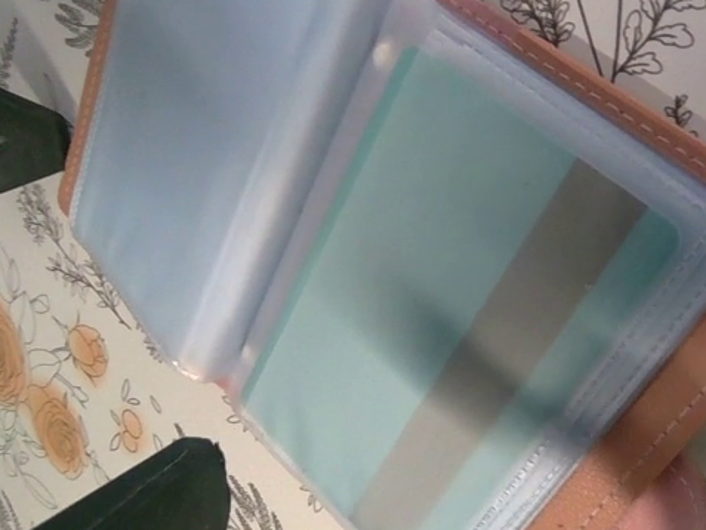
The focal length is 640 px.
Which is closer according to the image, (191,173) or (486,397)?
(486,397)

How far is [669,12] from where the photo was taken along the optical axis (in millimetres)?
85

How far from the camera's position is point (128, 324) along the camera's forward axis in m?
0.188

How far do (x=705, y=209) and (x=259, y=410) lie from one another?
0.097m

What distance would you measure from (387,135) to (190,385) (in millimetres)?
98

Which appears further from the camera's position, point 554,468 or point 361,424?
point 361,424

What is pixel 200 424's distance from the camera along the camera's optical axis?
0.576 ft

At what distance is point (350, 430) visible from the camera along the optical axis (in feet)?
0.409

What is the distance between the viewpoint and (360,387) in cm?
12.1

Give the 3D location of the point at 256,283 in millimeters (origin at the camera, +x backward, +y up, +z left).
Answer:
(-132, -4, 18)

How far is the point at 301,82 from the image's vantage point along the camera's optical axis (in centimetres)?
11.5

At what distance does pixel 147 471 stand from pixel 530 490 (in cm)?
5.8

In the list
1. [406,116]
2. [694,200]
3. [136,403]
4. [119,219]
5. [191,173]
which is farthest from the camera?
[136,403]

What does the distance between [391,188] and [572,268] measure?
0.111ft

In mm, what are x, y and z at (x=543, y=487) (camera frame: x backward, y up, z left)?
(-101, -37, -31)

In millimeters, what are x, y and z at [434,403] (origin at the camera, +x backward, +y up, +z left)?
(-111, -24, -15)

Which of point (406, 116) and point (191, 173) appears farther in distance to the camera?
point (191, 173)

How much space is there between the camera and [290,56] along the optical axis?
0.378 ft

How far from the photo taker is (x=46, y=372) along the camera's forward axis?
22.2cm

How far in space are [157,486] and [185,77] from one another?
83 millimetres

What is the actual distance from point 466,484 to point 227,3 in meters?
0.098

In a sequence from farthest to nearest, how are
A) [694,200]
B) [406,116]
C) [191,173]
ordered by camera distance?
[191,173] > [406,116] > [694,200]

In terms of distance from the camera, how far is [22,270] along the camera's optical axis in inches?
8.56
